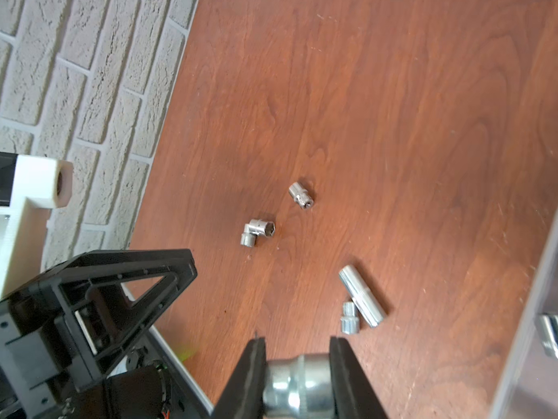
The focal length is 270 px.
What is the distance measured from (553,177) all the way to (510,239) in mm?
45

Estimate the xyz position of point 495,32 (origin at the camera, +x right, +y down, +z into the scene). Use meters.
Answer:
(0.164, -0.125, 0.189)

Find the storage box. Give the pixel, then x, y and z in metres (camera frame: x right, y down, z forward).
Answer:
(528, 319), at (0.154, 0.063, 0.157)

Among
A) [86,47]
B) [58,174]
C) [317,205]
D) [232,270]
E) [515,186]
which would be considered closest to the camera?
[515,186]

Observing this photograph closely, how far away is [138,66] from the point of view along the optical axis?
56.5 centimetres

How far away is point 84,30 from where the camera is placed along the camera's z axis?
19.56 inches

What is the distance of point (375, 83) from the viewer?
25.2 centimetres

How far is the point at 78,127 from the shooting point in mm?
523

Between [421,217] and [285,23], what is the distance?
0.304 m

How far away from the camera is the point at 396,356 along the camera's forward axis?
208 millimetres

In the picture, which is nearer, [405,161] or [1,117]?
[405,161]

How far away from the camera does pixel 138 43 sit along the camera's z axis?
1.826ft

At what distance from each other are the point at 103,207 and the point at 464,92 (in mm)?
633

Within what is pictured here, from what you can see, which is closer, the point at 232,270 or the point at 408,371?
the point at 408,371

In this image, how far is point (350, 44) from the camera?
28.0cm

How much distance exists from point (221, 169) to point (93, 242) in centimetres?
36.6

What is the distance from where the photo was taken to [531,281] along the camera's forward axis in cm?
15.8

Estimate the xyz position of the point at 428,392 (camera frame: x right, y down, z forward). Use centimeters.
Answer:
(10.7, 12.2, 18.9)
